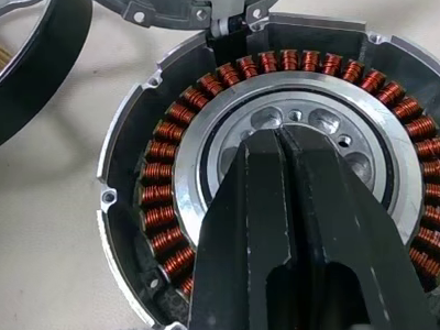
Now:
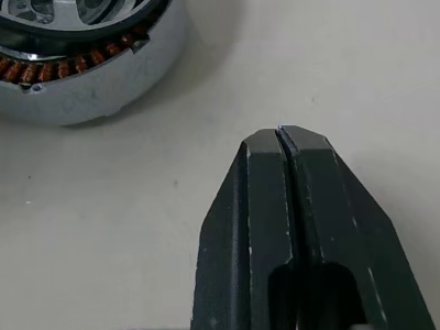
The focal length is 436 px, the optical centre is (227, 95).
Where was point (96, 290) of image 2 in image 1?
out of view
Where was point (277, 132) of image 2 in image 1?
on the gripper
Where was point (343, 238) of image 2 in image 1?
on the gripper
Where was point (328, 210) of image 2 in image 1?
on the gripper
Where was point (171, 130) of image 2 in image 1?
out of view
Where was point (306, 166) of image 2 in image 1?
on the gripper
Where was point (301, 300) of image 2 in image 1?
on the gripper
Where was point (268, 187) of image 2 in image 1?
on the gripper
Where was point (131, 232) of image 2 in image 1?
out of view
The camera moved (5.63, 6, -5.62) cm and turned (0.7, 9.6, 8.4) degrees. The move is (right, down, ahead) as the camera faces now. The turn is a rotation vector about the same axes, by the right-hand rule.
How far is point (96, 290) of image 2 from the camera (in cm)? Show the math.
Same point in image 1: out of view, so can't triangulate
Estimated depth: about 12.4 cm
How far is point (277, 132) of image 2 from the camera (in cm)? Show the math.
Same point in image 1: it moves with the camera, so can't triangulate
Estimated depth: about 9.2 cm
